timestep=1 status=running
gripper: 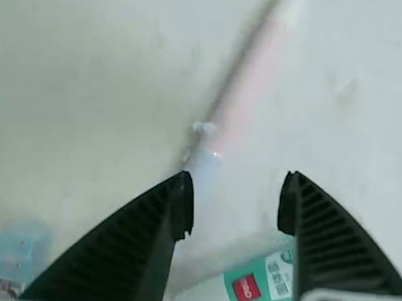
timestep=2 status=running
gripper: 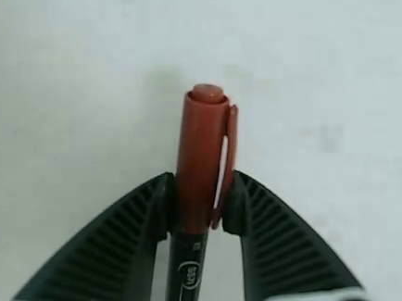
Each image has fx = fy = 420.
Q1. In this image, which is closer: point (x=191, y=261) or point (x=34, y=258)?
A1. Point (x=191, y=261)

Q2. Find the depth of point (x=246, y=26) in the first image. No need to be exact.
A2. 22 cm

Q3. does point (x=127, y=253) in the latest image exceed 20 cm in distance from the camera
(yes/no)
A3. No

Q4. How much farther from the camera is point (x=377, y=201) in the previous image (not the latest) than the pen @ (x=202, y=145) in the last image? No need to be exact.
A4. 10 cm

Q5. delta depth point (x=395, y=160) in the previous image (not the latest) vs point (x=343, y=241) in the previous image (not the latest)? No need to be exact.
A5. 13 cm

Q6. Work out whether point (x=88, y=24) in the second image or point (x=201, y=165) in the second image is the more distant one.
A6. Point (x=88, y=24) in the second image

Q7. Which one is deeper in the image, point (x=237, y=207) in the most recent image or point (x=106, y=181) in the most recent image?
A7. Point (x=106, y=181) in the most recent image

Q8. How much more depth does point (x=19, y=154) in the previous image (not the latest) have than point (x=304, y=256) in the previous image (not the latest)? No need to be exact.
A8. 13 cm

